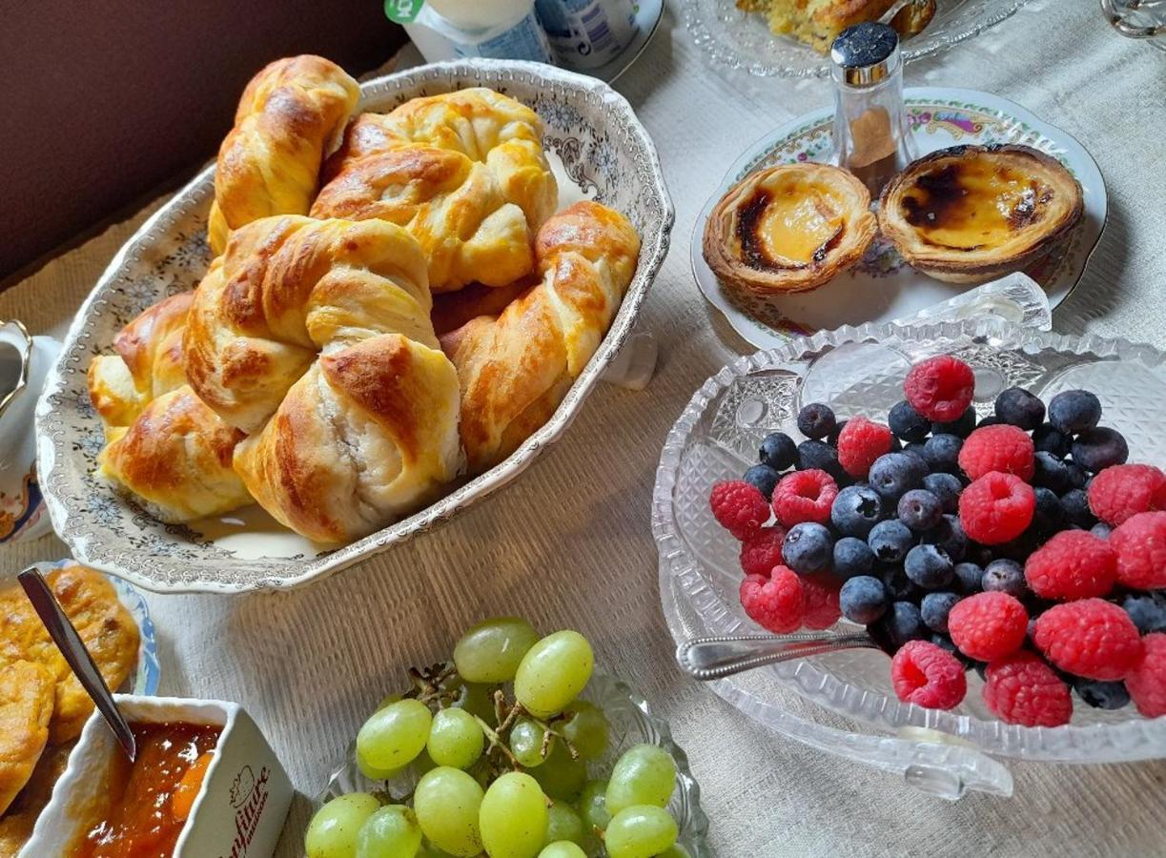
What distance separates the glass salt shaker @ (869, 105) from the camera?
Maybe 57.9 cm.
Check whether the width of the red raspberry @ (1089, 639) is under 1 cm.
no
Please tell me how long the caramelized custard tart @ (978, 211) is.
That's around 7.4 cm.
